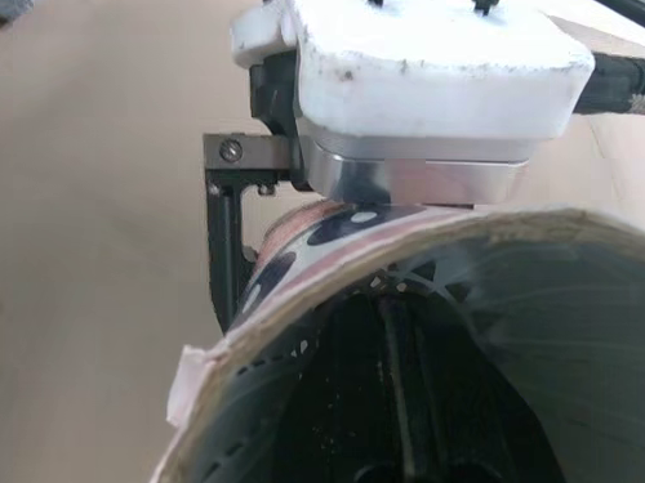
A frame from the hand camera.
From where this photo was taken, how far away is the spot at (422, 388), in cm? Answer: 6.2 centimetres
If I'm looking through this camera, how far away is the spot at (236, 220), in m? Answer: 0.143 metres
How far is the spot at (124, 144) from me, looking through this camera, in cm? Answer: 25.6 centimetres
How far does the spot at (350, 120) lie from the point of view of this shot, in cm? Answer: 7.1 centimetres
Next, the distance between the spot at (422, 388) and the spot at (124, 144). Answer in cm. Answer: 23.2 centimetres
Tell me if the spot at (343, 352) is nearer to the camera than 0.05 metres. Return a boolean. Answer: False
